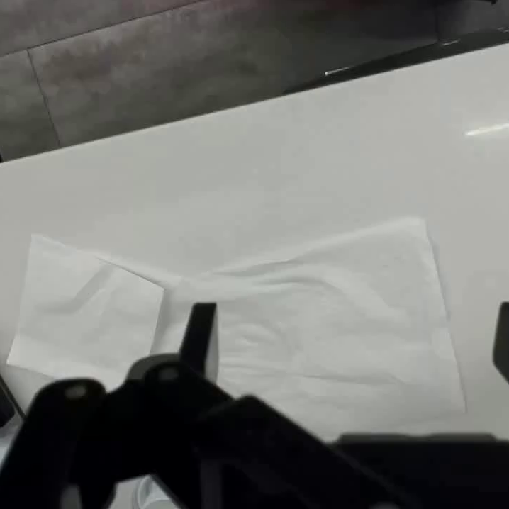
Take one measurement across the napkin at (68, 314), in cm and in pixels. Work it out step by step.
True size: about 12.0 cm
Endpoints: (20, 303), (154, 334)
Apparent size = sqrt((154 - 20)^2 + (334 - 303)^2) = 138 px
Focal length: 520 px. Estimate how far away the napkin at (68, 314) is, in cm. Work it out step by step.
Depth = focal length * true size / apparent size = 520 * 12.0 / 138 = 45.2 cm
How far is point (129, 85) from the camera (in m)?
1.288
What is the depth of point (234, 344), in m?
0.438
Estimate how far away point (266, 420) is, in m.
0.093
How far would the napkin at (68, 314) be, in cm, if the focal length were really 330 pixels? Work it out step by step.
Depth = focal length * true size / apparent size = 330 * 12.0 / 138 = 28.7 cm
